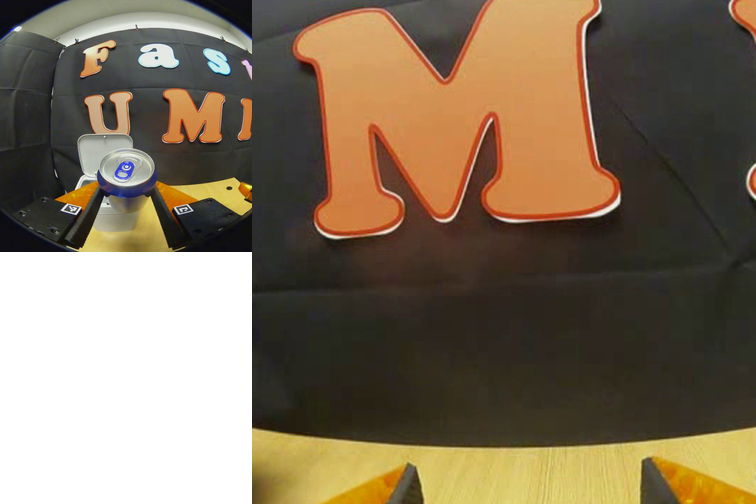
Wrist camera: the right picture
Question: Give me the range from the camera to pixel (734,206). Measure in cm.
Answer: about 48.3 cm

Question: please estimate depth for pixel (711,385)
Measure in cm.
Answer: about 54.5 cm

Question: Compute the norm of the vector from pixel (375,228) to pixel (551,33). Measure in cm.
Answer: about 33.6 cm

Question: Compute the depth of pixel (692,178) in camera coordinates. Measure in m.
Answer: about 0.483 m

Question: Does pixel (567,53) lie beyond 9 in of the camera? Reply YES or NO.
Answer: YES

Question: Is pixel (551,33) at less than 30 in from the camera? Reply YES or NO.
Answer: YES

